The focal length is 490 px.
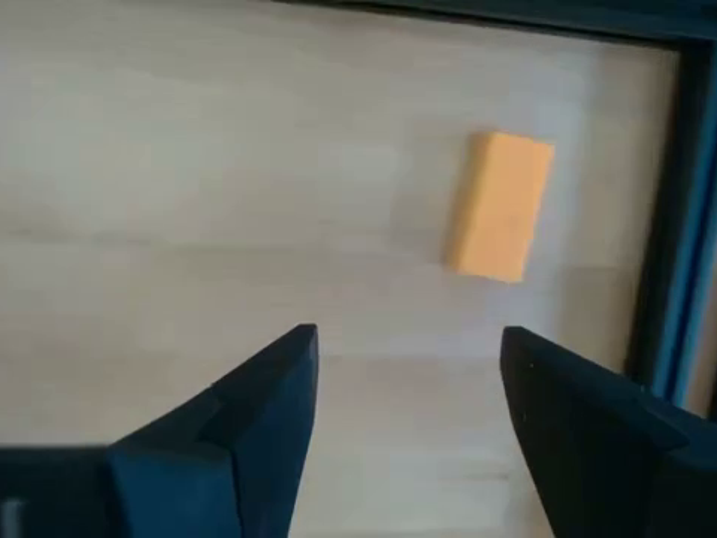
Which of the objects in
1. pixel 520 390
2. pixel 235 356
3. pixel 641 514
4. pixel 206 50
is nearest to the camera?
pixel 641 514

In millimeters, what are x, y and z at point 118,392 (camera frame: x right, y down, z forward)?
(-107, 55, 217)

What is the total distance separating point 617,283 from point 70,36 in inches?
10.20

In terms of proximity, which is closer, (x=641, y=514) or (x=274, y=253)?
(x=641, y=514)

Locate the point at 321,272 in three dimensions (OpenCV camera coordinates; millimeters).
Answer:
(-16, 2, 215)

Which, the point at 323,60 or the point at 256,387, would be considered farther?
the point at 323,60

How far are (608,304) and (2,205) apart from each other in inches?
10.74

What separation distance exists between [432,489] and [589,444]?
0.196m

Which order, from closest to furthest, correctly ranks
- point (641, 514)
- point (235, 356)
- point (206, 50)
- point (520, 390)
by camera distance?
point (641, 514)
point (520, 390)
point (206, 50)
point (235, 356)

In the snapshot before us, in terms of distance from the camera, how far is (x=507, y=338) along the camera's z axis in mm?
103

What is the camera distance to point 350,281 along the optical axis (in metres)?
0.217

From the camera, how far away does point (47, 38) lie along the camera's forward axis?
0.598 ft

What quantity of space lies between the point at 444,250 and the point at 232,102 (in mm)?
110

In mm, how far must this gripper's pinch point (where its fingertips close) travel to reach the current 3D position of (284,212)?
115

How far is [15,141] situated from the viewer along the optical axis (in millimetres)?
190

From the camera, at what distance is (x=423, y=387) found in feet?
0.766

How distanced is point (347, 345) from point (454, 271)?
60mm

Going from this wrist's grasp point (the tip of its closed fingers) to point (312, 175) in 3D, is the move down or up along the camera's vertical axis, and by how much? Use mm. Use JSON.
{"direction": "up", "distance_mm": 57}

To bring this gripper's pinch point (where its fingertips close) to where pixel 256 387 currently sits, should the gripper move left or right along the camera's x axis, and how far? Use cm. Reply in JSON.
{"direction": "left", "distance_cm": 2.8}

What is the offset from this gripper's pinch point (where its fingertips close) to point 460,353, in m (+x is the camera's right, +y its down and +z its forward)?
(0.037, 0.023, 0.122)

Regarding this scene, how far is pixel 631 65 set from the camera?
8.19 inches

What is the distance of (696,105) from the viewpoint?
207 mm

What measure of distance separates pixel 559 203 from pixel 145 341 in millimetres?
196

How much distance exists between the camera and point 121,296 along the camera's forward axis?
20.8 cm

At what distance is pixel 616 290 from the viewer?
233mm

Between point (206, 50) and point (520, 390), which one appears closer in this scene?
point (520, 390)

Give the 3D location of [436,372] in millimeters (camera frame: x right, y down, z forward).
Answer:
(38, 50, 232)
